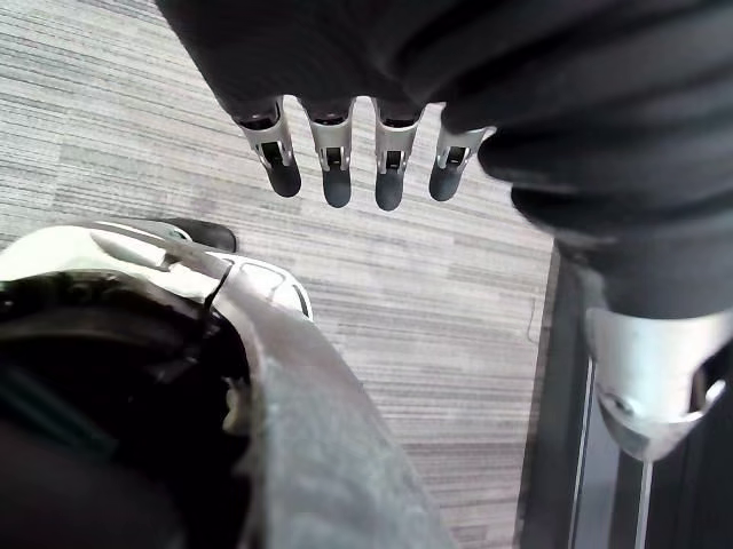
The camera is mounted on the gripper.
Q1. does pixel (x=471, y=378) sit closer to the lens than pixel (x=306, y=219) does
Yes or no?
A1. No.

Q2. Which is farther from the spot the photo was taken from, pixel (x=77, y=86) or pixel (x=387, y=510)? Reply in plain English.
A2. Of pixel (x=77, y=86) and pixel (x=387, y=510), the more remote from the camera is pixel (x=77, y=86).

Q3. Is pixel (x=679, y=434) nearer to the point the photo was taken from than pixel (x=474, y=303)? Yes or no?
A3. Yes.

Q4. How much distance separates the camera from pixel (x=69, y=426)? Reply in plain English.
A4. Along the camera's viewing axis, pixel (x=69, y=426) is 121 mm out.

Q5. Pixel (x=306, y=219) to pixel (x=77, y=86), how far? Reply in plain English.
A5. The vector from pixel (x=306, y=219) to pixel (x=77, y=86) has a length of 352 mm.

